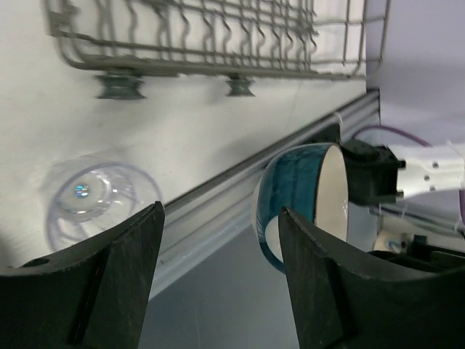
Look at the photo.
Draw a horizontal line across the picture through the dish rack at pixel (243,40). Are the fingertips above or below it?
Below.
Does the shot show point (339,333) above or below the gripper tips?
Below.
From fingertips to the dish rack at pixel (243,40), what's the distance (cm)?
28.5 cm.
